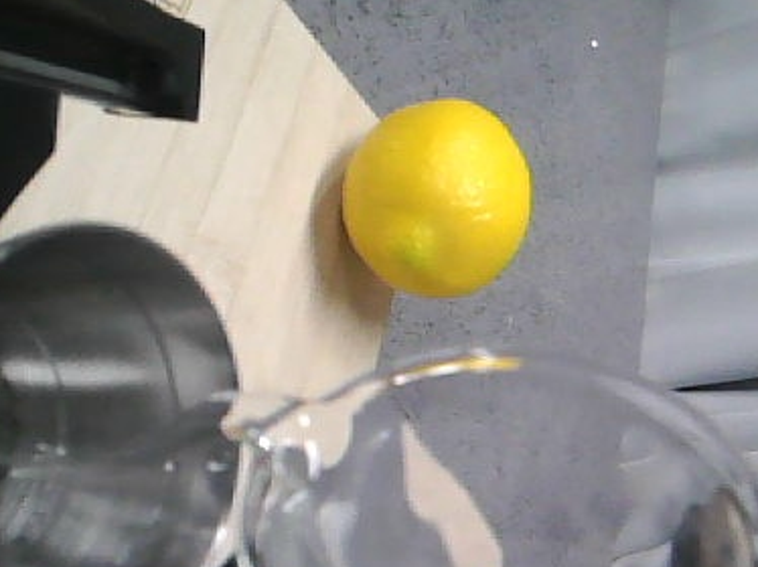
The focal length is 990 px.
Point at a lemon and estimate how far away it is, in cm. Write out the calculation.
Pixel: (436, 177)
Edges: (436, 100), (436, 296)
Size in the image = 296 - 100 = 196 px
True size ≈ 6.7 cm
Distance from the camera = focal length * true size / size in the image = 990 * 6.7 / 196 = 33.8 cm
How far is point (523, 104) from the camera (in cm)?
55.8
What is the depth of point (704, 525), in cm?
10.5
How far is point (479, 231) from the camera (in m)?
0.323
